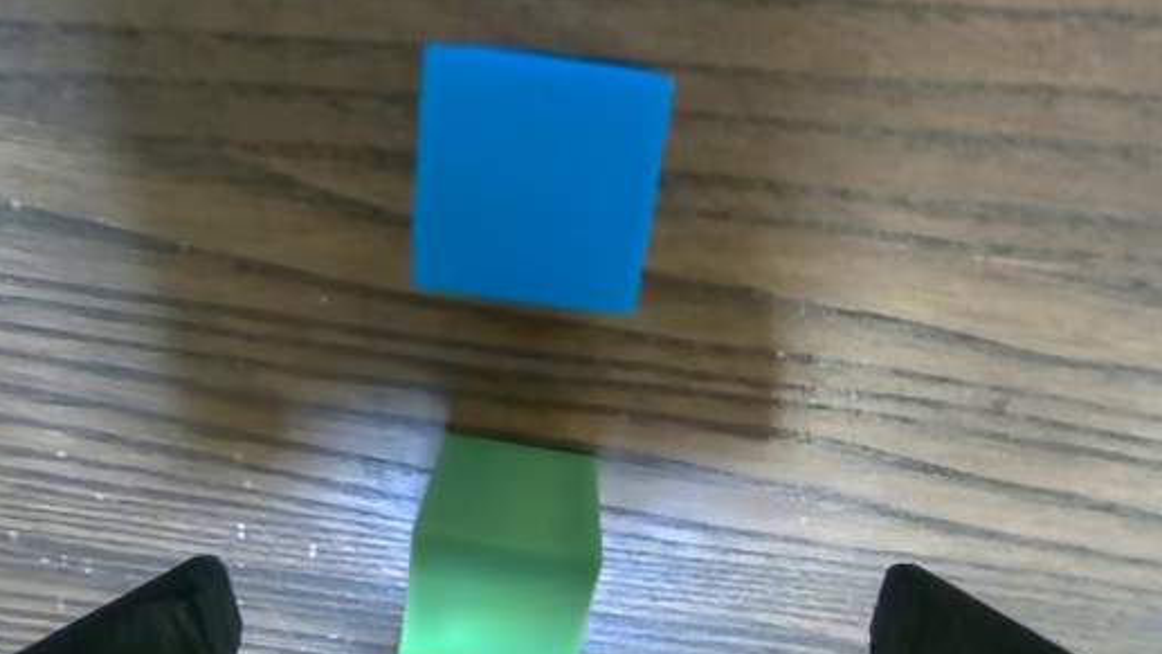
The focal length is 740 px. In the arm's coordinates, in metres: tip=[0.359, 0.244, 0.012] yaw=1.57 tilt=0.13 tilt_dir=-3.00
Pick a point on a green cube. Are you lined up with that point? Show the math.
Green cube: at (504, 565)
Going straight down, the gripper lands at: (552, 592)
Gap right in the image ≈ -0.006 m
Gap up in the image ≈ 0.004 m
Image right, in the arm's axes = (cos(yaw), sin(yaw)) = (cos(1.57), sin(1.57)) = (0.001, 1.000)
Image up, in the arm's axes = (-sin(yaw), cos(yaw)) = (-1.000, 0.001)
Move = gap right × image right + gap up × image up = -0.006 × (0.001, 1.000) + 0.004 × (-1.000, 0.001) = (-0.004, -0.006) m
Target = tip + move = (0.359, 0.244) + (-0.004, -0.006) = (0.355, 0.238) m
Distance to move = √((-0.004)² + (-0.006)²) = 0.007 m
Lined up (within 0.02 m)? 0.007 < 0.02, so yes
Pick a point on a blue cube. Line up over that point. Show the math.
Blue cube: at (540, 124)
Going straight down, the gripper lands at: (552, 592)
Gap right in the image ≈ -0.002 m
Gap up in the image ≈ 0.060 m
Image right, in the arm's axes = (cos(yaw), sin(yaw)) = (cos(1.57), sin(1.57)) = (0.001, 1.000)
Image up, in the arm's axes = (-sin(yaw), cos(yaw)) = (-1.000, 0.001)
Move = gap right × image right + gap up × image up = -0.002 × (0.001, 1.000) + 0.060 × (-1.000, 0.001) = (-0.060, -0.002) m
Target = tip + move = (0.359, 0.244) + (-0.060, -0.002) = (0.299, 0.242) m
Distance to move = √((-0.060)² + (-0.002)²) = 0.060 m
Lined up before the move (within 0.02 m)? 0.060 ≥ 0.02, so no
